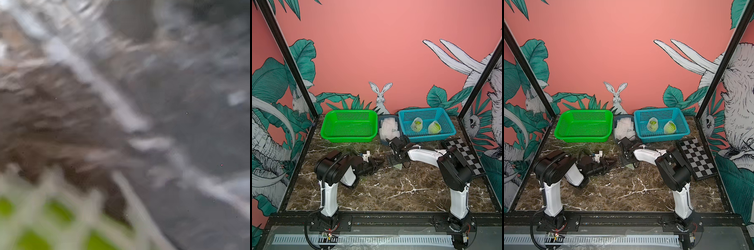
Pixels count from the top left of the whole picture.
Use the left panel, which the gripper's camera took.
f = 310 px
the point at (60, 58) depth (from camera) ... 0.089 m
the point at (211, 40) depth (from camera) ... 0.103 m
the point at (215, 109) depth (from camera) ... 0.108 m
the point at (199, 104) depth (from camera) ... 0.106 m
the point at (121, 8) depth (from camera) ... 0.092 m
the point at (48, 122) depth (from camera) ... 0.092 m
